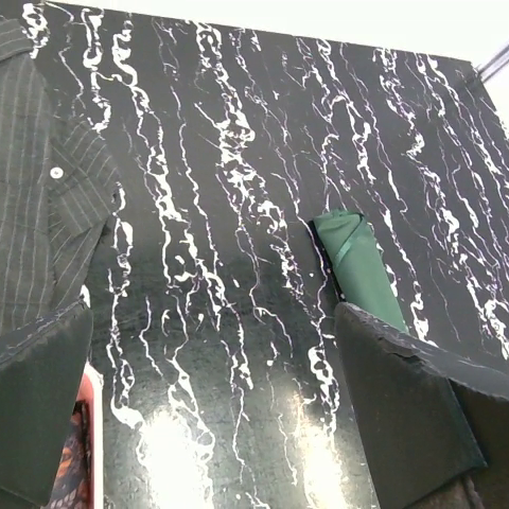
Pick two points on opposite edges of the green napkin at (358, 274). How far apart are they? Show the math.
Real size ≈ 5.9 cm
Endpoints: (338, 283), (383, 265)
Apparent size = √((383 - 338)² + (283 - 265)²) = 48 px
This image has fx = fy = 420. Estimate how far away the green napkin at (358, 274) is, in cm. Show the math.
Distance from the camera = focal length · real size / apparent size = 420 · 5.9 / 48 = 51.6 cm
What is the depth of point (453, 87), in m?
0.785
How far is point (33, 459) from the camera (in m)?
0.101
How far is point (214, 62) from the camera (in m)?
0.595
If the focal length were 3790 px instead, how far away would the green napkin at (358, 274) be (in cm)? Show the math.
Distance from the camera = focal length · real size / apparent size = 3790 · 5.9 / 48 = 465.9 cm
